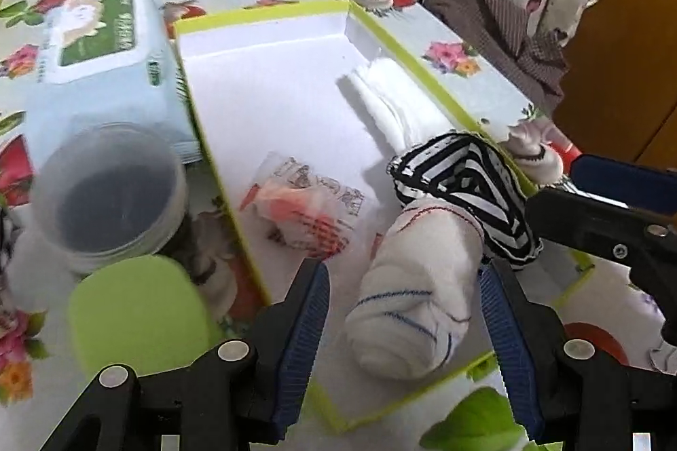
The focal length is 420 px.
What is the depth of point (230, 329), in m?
0.169
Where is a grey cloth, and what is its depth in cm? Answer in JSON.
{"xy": [477, 13], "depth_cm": 67.9}
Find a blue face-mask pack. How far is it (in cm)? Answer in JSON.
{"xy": [107, 65], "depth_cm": 17.4}
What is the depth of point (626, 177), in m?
0.168
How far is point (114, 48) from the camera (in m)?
0.181
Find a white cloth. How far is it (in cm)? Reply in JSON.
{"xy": [405, 325], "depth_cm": 14.6}
